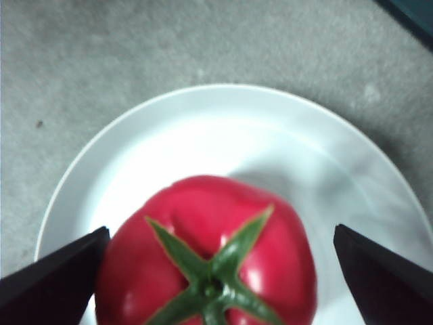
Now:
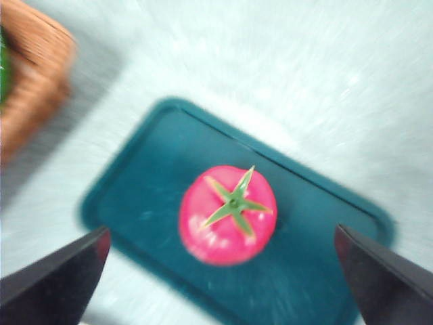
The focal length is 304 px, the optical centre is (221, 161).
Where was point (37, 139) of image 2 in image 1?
out of view
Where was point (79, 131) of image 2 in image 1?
out of view
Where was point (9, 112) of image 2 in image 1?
out of view
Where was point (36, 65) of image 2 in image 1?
out of view
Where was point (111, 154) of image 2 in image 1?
out of view
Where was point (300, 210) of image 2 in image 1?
out of view
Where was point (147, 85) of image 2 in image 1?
out of view
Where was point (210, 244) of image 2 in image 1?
out of view
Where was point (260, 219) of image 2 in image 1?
out of view
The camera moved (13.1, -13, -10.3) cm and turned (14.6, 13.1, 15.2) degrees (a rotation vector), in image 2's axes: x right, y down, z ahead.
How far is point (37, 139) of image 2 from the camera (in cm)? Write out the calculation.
Same point in image 1: out of view, so can't triangulate
Depth ≈ 32.4 cm
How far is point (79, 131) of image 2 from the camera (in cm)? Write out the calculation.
Same point in image 1: out of view, so can't triangulate
Depth ≈ 32.4 cm
